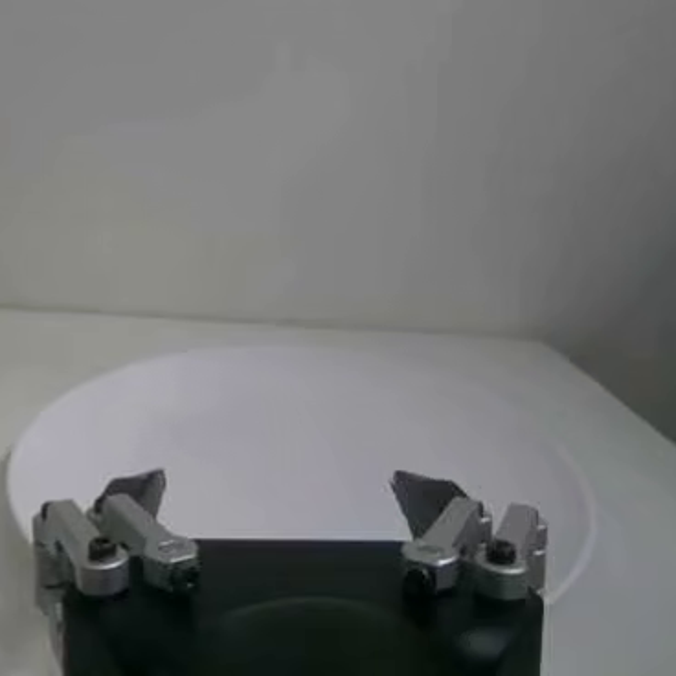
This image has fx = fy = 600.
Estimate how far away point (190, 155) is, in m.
0.597
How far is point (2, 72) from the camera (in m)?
0.593
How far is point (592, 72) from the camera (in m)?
0.541
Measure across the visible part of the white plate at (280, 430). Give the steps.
Actual size ≈ 31.0 cm
Opposite edges: (33, 424), (586, 490)
Size in pixels = √((586 − 33)² + (490 − 424)²) = 557 px
